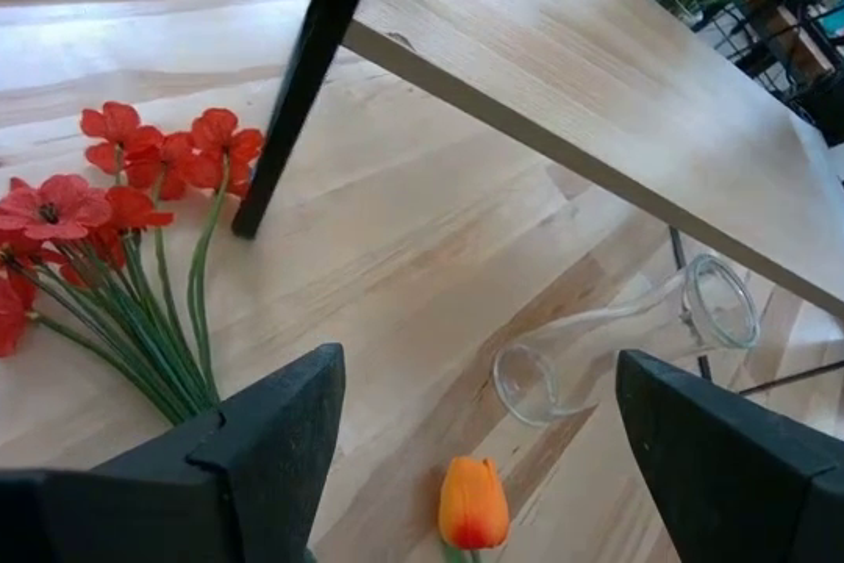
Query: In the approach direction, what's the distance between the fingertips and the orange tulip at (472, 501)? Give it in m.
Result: 0.103
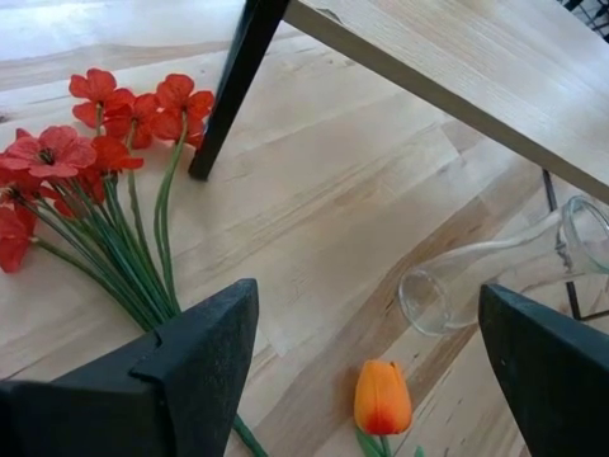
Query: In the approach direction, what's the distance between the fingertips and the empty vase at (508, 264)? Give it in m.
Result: 0.184
